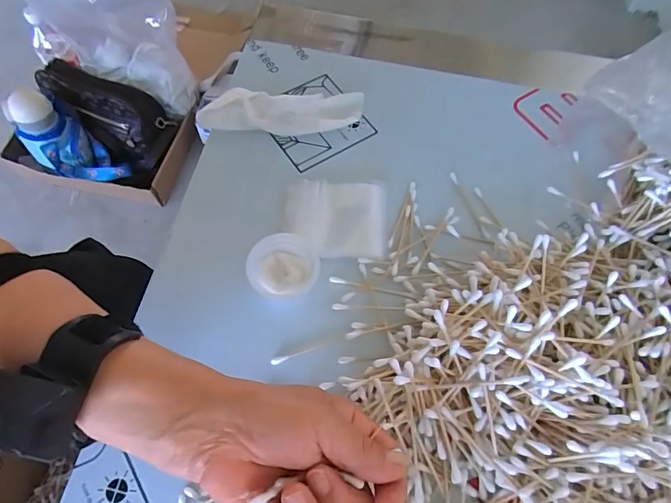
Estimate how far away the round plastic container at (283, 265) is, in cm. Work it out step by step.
Edges: (245, 264), (320, 264)
Physical span: about 5.9 cm
Span in the image = 320 - 245 = 75 px
Focal length: about 420 px
Distance from the camera = focal length * physical span / span in the image = 420 * 5.9 / 75 = 33.0 cm
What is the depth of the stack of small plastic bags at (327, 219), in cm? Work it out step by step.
Edges: (283, 219), (385, 219)
Physical span: about 8.7 cm
Span in the image = 385 - 283 = 102 px
Distance from the camera = focal length * physical span / span in the image = 420 * 8.7 / 102 = 35.8 cm
